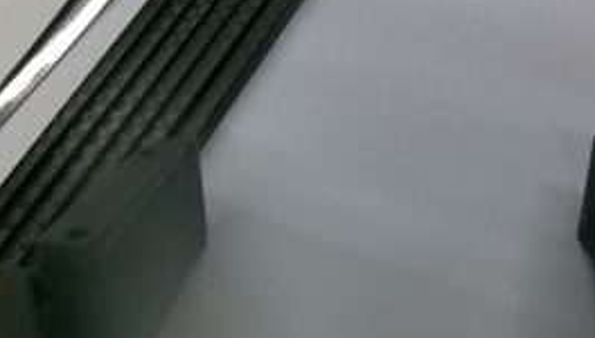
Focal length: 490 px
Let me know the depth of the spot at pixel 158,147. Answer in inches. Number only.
3.4
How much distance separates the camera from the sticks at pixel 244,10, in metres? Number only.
0.123
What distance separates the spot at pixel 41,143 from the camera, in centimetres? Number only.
11.3
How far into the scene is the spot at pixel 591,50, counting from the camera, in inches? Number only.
4.5
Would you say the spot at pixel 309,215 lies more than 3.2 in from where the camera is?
Yes
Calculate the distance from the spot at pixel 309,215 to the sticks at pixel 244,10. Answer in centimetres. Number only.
5.5
